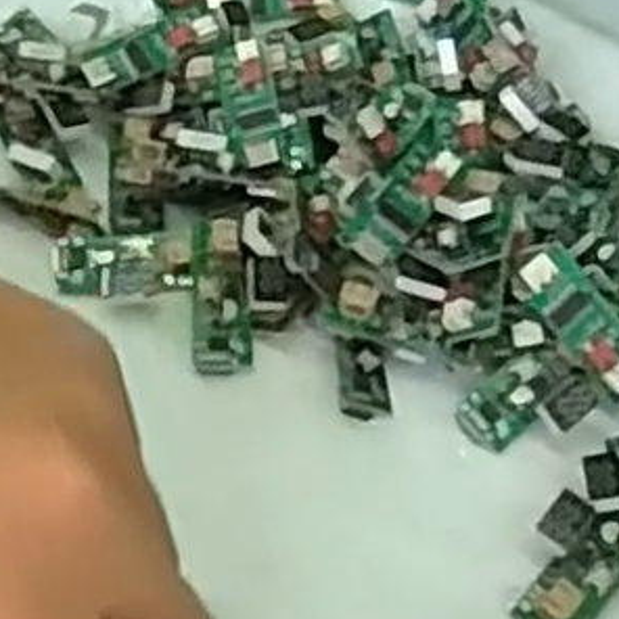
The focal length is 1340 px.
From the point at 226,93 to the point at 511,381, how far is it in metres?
0.110

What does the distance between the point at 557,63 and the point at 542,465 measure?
142 millimetres

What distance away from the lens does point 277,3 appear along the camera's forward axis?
0.400 metres

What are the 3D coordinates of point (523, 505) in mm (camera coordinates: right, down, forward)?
(48, 43, 300)

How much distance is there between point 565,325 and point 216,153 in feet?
0.328

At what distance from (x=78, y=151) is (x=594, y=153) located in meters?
0.140

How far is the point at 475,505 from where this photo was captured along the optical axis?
300 millimetres

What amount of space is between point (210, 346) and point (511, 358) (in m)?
0.071

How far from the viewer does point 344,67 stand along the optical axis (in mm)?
361

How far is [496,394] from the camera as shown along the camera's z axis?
0.310 metres

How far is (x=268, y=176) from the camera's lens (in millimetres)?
341

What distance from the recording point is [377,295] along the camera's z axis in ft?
1.039

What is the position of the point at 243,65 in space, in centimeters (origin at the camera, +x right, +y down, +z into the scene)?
(-1.7, -6.4, 35.2)

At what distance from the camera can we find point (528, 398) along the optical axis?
0.308 m

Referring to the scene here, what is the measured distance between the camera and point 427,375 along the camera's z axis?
320mm

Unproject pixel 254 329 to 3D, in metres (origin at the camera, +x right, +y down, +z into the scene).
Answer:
(-0.013, 0.005, 0.326)

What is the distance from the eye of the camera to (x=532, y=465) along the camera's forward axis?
1.003 ft
